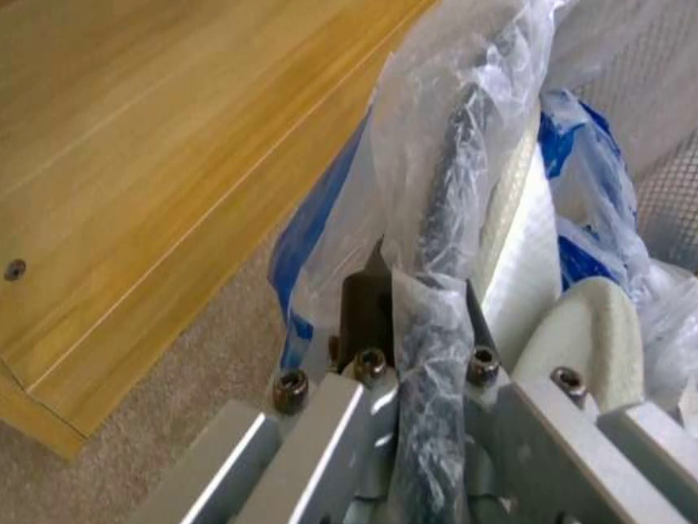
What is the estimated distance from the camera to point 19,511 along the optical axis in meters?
0.315

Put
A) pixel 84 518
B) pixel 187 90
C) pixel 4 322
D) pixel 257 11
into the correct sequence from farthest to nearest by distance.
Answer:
pixel 257 11 > pixel 187 90 > pixel 84 518 > pixel 4 322

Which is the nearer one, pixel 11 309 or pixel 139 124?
pixel 11 309

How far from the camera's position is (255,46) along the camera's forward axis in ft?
1.395

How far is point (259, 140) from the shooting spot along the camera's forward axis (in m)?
0.375

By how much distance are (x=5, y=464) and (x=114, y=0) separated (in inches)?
13.73

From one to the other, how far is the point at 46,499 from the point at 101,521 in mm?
47

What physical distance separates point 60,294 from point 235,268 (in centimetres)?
15.4

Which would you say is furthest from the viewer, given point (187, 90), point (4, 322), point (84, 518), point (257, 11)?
point (257, 11)

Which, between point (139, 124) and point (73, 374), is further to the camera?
point (139, 124)

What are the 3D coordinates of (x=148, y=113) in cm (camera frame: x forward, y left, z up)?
(36.9, 18.3, 10.2)

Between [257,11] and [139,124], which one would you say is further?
[257,11]

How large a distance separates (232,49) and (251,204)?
5.20 inches

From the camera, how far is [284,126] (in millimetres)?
389

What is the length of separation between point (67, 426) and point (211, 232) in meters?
0.157

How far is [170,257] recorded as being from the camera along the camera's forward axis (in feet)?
1.059

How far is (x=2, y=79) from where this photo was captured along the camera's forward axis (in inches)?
14.39

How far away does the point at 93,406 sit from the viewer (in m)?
0.325

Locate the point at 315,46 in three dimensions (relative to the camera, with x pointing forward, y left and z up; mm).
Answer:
(439, 36, 178)

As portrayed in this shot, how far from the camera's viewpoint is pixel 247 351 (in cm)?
38.9

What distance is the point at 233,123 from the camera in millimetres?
377

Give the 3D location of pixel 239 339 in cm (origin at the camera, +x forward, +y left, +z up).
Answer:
(39.3, 10.8, -5.7)

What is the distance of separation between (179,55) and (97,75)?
7.5 cm
